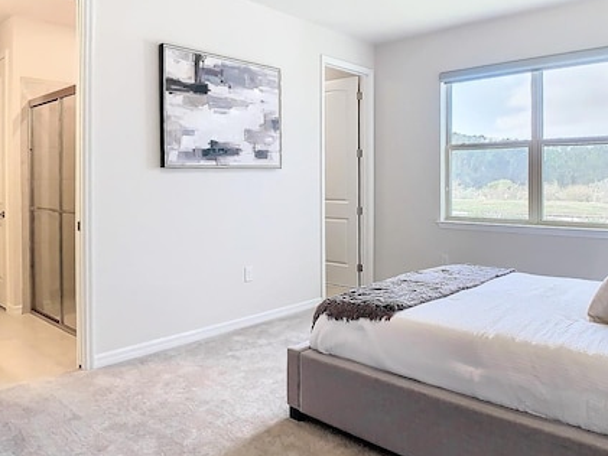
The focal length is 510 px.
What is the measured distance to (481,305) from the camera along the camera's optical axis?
2.30 metres

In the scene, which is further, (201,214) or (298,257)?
(298,257)

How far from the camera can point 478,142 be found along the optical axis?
4.65m

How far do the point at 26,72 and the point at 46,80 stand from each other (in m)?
0.17

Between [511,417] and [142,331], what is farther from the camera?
[142,331]

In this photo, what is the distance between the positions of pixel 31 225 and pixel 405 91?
3.72 m

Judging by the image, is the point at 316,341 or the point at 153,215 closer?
the point at 316,341

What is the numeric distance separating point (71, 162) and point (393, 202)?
2985mm

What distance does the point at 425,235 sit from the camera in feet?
16.3

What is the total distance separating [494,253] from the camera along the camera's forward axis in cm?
454

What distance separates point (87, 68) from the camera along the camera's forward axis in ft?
10.1

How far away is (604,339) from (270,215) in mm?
2881

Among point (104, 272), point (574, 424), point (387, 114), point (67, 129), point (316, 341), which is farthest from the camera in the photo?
point (387, 114)

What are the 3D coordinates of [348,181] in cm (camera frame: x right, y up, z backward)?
(48, 51, -550)

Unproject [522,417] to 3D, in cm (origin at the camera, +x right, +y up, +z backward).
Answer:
(75, -65, -178)

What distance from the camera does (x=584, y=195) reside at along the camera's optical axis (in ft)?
13.4

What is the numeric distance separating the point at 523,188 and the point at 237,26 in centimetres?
276

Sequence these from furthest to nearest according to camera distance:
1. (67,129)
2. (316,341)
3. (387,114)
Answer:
1. (387,114)
2. (67,129)
3. (316,341)

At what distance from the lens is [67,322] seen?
4.09m

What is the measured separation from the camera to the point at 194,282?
148 inches

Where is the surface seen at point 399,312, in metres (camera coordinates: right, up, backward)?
(0.41, -0.36, -2.23)

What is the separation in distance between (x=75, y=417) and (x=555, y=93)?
4135 millimetres

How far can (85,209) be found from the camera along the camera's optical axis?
3.15m
